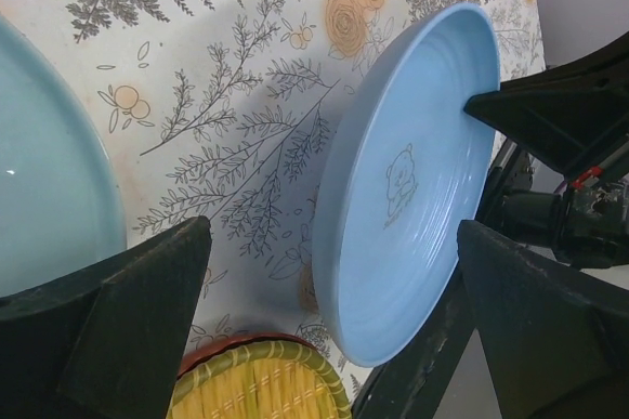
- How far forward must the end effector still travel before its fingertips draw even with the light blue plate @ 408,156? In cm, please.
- I'd say 8.4 centimeters.
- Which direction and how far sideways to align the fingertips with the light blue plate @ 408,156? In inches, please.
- Just about 1.7 inches right.
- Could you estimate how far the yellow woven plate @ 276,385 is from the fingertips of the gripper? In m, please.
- approx 0.137 meters
